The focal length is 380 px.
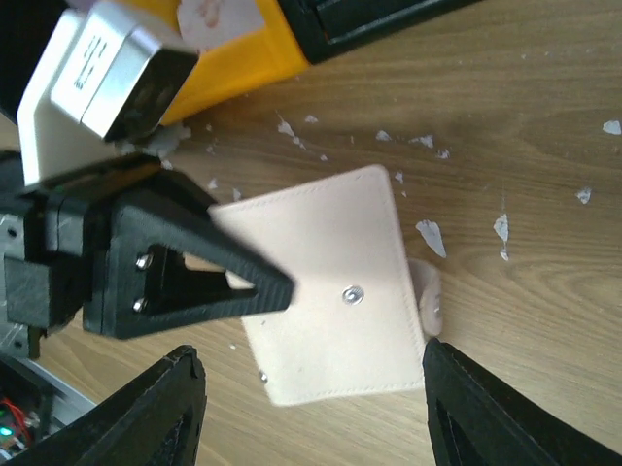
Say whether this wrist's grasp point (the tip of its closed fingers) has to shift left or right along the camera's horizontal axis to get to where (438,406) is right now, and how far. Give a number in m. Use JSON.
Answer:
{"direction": "right", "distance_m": 0.029}

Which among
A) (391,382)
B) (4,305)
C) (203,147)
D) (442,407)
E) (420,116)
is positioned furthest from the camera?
(203,147)

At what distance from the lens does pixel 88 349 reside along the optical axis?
352 millimetres

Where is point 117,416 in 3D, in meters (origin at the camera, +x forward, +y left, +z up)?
(0.061, 0.032, -0.029)

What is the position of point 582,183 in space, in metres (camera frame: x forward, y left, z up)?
(0.171, -0.122, 0.023)

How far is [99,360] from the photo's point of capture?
0.34 m

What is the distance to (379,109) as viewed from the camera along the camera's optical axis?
0.22 metres

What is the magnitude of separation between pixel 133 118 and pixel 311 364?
5.05 inches

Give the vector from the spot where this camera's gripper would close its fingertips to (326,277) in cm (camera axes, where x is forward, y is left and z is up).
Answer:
(6.5, -0.5, 1.5)

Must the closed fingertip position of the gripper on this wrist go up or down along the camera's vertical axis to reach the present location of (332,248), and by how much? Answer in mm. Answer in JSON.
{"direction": "up", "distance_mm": 27}

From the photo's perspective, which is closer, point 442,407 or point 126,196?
point 442,407

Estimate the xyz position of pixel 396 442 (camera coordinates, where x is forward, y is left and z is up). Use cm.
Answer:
(21.2, -4.7, -11.7)

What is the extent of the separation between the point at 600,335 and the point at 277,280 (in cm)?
14.5

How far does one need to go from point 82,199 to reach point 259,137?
0.14 m

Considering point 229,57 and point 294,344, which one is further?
point 229,57

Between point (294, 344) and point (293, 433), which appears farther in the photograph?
point (293, 433)

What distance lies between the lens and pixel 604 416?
0.547 feet

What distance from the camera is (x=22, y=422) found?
0.39 meters

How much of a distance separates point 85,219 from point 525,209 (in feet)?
0.62

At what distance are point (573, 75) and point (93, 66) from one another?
0.20 metres

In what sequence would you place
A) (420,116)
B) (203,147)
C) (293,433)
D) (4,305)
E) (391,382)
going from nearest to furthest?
1. (4,305)
2. (391,382)
3. (420,116)
4. (293,433)
5. (203,147)

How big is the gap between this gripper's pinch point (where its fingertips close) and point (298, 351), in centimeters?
8.1

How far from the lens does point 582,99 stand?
171 millimetres

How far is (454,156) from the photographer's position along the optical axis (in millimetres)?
197

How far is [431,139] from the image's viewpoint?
0.666ft

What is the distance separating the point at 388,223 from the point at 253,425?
0.19 m

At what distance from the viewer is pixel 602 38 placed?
0.17 m
